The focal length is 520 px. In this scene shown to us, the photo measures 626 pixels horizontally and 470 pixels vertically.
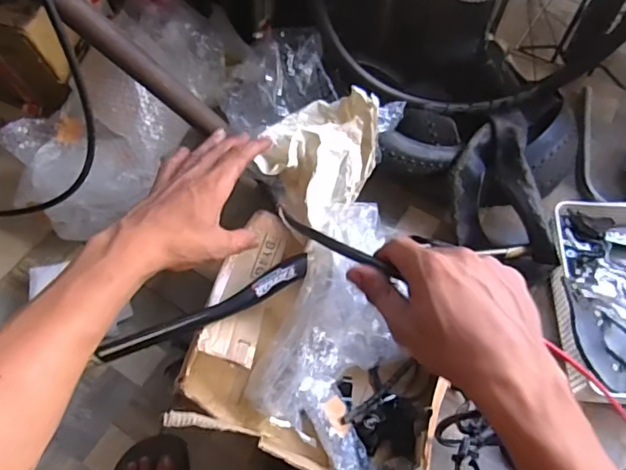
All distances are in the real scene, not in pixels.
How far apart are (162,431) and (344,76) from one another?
641 millimetres

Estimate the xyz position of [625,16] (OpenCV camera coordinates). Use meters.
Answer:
(0.523, -0.365, 0.871)

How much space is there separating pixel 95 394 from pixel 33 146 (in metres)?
0.479

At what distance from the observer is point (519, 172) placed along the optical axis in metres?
0.878

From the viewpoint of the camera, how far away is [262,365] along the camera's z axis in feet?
2.425

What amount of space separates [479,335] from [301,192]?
46.0 centimetres

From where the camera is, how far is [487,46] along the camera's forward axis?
94.5cm

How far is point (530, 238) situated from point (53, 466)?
0.849 m

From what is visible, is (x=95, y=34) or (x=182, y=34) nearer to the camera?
(x=95, y=34)

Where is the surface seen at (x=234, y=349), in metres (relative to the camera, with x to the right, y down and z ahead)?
(-0.103, 0.149, 0.690)

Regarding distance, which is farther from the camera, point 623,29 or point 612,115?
point 612,115

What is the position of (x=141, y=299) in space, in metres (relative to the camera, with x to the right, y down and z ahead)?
(-0.291, 0.110, 0.890)

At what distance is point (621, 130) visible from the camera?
107.0 centimetres

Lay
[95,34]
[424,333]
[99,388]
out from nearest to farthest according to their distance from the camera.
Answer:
[424,333]
[95,34]
[99,388]

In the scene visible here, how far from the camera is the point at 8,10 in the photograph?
0.886 meters

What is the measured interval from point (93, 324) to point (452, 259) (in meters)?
0.258

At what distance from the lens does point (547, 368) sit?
1.085 feet

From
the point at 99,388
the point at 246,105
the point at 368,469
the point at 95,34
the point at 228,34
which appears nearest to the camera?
the point at 95,34

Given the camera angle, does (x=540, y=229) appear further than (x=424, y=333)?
Yes

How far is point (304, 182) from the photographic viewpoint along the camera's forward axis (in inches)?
29.59

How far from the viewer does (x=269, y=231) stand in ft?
2.529

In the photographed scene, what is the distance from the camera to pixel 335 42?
0.852 metres

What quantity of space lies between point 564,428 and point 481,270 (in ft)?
0.349
